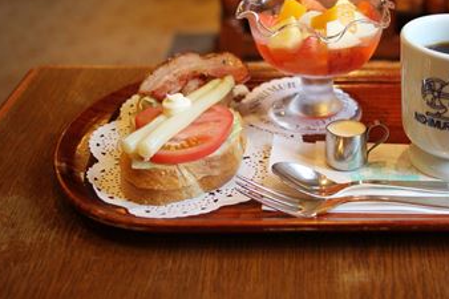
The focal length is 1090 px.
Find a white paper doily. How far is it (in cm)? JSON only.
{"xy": [186, 207], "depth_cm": 70.6}
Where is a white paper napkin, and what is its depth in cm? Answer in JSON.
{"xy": [372, 170], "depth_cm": 74.1}
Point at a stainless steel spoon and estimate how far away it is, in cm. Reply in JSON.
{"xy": [331, 186], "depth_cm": 72.0}
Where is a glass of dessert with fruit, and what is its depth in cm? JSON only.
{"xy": [315, 41], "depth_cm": 78.7}
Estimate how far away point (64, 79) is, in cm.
90.2
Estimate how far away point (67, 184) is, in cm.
72.9
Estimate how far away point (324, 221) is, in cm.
68.7
